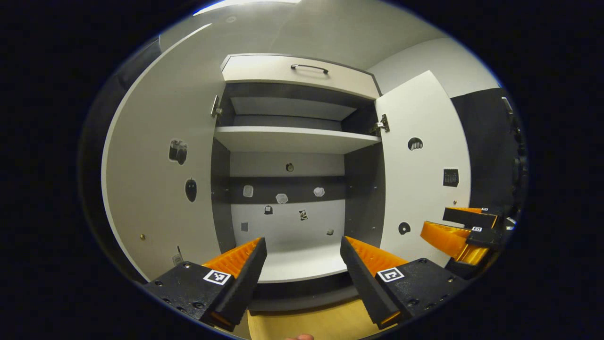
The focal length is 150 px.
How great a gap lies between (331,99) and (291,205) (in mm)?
486

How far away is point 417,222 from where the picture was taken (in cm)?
26.8

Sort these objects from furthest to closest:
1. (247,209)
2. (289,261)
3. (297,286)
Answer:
(247,209), (289,261), (297,286)

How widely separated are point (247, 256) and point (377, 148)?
48.4 cm

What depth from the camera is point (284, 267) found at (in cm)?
40.2

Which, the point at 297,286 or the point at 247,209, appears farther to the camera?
the point at 247,209

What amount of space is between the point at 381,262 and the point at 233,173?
1.886 feet

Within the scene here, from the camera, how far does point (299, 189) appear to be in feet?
2.05

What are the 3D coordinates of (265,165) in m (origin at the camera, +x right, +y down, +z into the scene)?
(-0.148, -0.032, 0.593)

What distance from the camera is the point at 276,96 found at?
16.25 inches

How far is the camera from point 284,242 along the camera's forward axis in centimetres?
59.3

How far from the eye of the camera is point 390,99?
1.128 ft

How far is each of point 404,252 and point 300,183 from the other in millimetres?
485

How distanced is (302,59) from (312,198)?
2.005ft

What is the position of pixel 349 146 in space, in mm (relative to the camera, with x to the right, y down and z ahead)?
(169, -104, 510)

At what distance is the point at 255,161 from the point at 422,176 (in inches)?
22.13

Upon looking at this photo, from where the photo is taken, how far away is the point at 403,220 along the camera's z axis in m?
0.32

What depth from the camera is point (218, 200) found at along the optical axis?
35.7cm

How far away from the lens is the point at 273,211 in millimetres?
592

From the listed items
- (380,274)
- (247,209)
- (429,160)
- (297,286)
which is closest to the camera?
(380,274)

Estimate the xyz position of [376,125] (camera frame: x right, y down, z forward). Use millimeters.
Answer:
(238, -169, 424)

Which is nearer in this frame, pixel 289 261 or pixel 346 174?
pixel 289 261

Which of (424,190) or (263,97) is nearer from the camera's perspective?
(424,190)
